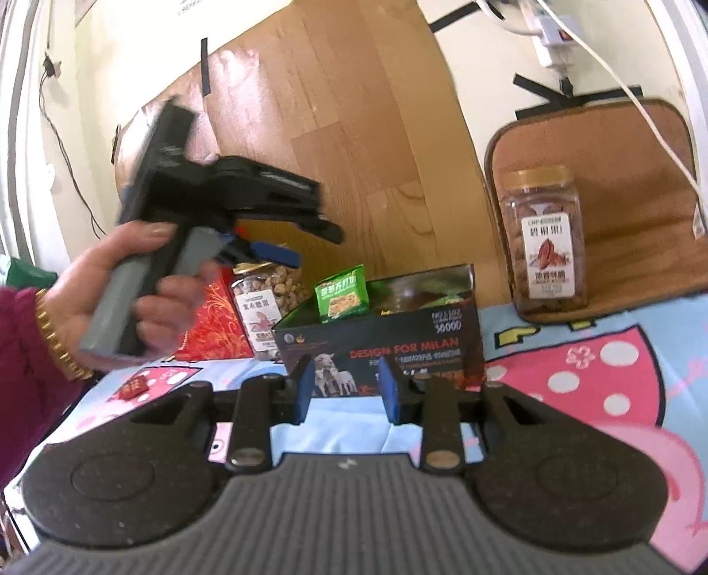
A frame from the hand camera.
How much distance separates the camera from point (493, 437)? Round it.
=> roughly 3 inches
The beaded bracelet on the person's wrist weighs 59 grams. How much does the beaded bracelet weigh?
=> 59 grams
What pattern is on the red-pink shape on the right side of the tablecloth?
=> It has white dots and a small flower outline on it.
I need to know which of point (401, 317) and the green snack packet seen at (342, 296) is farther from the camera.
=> the green snack packet seen at (342, 296)
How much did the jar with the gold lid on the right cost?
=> The photo can't tell its price.
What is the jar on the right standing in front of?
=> It is standing in front of a brown panel with rounded corners and a dark edge.
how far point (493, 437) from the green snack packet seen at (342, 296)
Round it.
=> roughly 13 inches
